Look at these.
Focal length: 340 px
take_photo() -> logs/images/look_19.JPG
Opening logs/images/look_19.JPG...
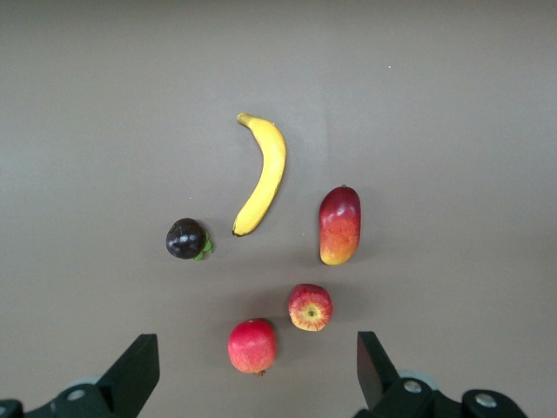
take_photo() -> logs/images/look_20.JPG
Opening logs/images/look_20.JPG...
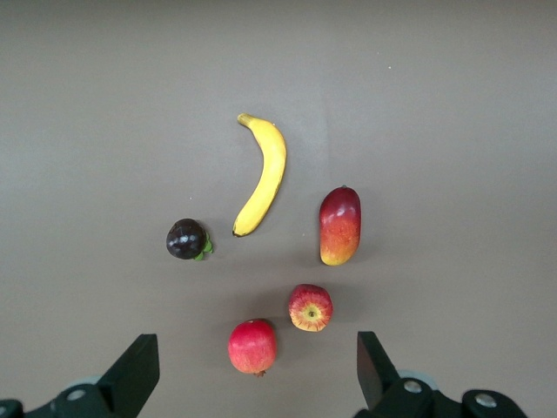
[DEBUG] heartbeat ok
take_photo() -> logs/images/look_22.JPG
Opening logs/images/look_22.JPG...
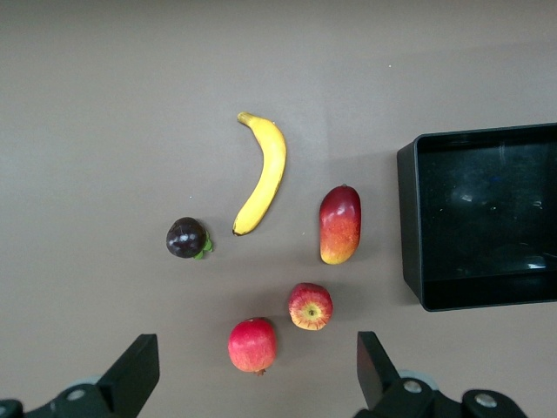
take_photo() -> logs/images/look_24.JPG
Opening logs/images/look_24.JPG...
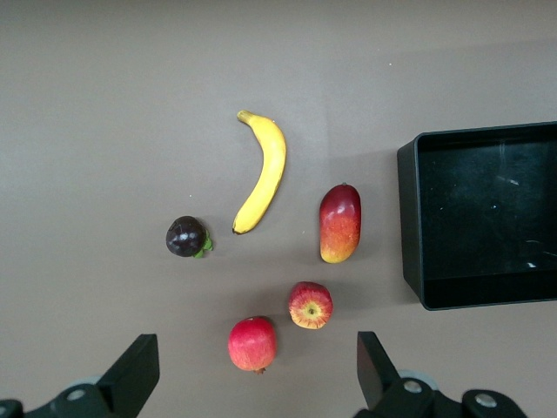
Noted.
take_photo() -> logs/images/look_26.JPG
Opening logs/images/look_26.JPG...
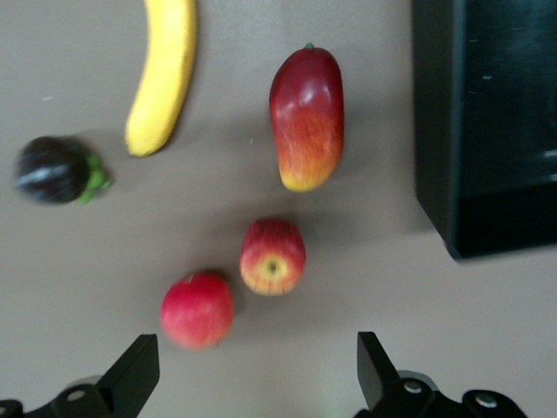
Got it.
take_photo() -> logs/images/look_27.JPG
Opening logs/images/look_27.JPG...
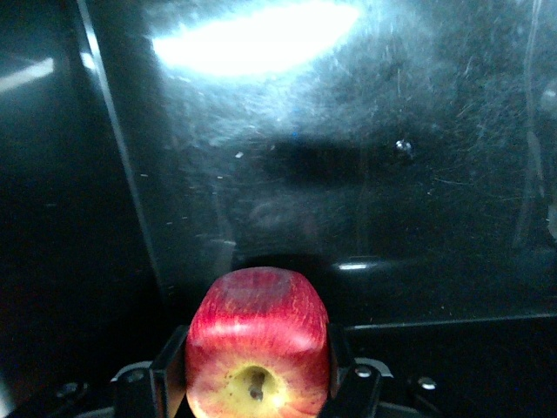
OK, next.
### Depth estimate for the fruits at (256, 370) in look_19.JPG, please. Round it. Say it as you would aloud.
Fifty-one centimetres.

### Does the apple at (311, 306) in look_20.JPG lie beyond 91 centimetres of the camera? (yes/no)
No.

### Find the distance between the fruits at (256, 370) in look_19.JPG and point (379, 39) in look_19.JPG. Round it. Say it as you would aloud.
Fifty-four centimetres.

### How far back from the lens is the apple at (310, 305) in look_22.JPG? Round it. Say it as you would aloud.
Fifty centimetres.

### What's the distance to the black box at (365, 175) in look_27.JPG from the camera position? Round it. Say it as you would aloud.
Eighteen centimetres.

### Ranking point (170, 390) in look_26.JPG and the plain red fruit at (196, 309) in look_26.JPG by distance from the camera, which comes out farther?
Point (170, 390) in look_26.JPG.

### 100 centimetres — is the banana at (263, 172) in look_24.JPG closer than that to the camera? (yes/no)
Yes.

